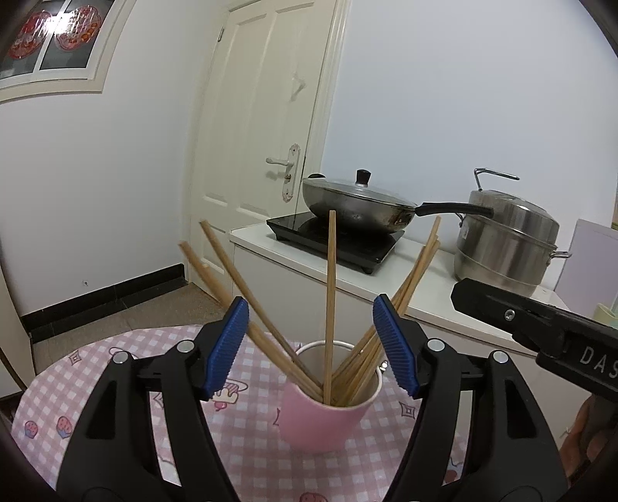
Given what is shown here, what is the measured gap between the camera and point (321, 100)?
863mm

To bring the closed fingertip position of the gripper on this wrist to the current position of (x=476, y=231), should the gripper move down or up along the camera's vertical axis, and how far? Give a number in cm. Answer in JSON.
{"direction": "up", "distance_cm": 5.0}

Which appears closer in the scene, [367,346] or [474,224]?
[367,346]

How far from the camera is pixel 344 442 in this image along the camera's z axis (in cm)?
18.5

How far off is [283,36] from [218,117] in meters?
0.588

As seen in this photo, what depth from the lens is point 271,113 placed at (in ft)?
3.282

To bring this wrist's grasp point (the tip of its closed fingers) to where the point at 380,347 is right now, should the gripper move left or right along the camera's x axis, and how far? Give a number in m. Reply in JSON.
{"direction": "right", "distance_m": 0.060}

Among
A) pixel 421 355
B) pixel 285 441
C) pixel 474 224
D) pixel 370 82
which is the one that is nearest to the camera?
pixel 421 355

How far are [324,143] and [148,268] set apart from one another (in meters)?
1.383

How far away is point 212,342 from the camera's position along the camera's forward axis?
8.0 cm

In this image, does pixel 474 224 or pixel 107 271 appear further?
pixel 107 271

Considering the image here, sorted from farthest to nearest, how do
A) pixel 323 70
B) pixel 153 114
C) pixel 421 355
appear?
pixel 153 114
pixel 323 70
pixel 421 355

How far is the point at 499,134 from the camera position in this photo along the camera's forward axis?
22.65 inches

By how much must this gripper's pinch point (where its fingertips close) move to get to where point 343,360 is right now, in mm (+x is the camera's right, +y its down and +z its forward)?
(31, 81, 74)

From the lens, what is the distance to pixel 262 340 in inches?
5.42

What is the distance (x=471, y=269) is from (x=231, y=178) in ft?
3.769

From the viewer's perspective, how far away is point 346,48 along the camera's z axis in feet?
2.505

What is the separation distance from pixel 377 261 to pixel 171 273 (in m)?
1.579

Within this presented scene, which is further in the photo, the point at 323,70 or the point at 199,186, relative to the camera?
the point at 199,186

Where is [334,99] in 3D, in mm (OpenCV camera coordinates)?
(94, -556, 845)

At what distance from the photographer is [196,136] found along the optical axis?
4.242 ft

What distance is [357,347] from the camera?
0.201 m

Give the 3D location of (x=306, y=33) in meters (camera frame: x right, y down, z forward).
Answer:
(-0.019, -0.965, 0.822)

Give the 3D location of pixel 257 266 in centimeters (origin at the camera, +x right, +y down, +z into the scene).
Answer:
(-12.0, 6.3, 52.4)

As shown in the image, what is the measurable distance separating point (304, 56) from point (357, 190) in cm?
79.1

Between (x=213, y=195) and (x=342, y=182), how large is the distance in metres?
0.916

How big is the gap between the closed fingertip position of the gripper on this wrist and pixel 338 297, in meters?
0.319
